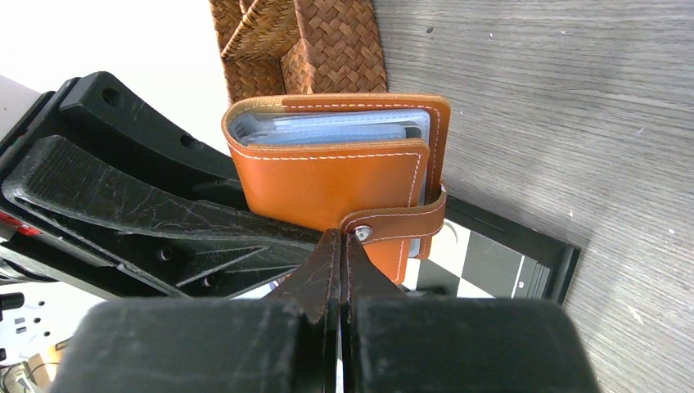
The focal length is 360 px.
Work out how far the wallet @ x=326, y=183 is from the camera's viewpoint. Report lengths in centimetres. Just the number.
13.0
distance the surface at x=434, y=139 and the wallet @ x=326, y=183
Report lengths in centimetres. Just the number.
4.2
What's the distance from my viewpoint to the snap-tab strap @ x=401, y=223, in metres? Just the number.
0.139
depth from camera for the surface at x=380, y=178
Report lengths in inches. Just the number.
5.0
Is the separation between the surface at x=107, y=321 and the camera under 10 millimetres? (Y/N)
N
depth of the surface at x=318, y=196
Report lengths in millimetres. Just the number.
136
